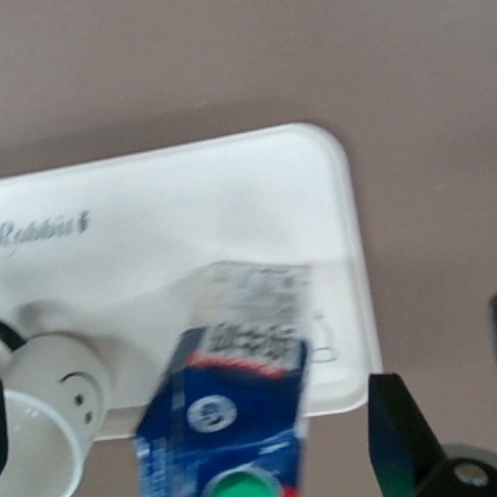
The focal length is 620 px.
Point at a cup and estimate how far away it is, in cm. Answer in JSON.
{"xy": [56, 381], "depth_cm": 41.9}
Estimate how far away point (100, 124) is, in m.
0.439
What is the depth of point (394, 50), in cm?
40.1
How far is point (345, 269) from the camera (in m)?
0.435
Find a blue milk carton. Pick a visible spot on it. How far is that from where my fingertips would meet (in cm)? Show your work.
Where the fingertips would meet: pixel (187, 384), depth ≈ 16.4 cm
Blue milk carton: pixel (221, 432), depth ≈ 27.0 cm
Forward = object depth - fingertip depth = 27.0 - 16.4 = 10.6 cm
Right of the fingertips ≈ 0.8 cm
Down from the fingertips ≈ 6.0 cm
Total distance = √(forward² + right² + down²) = √(10.6² + 0.8² + 6.0²) = 12.2 cm
